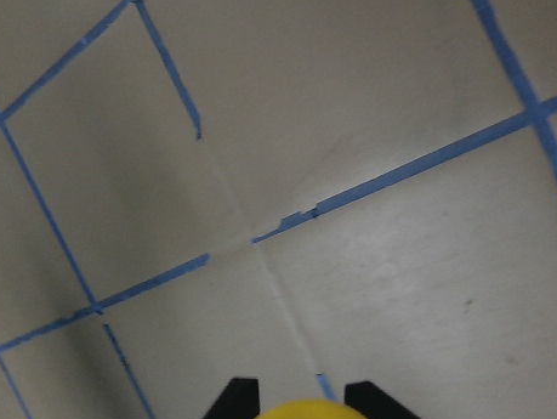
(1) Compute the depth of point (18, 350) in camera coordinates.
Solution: 74.0 cm
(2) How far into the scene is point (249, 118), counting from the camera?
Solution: 47.3 cm
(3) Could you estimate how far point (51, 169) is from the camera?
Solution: 60.7 cm
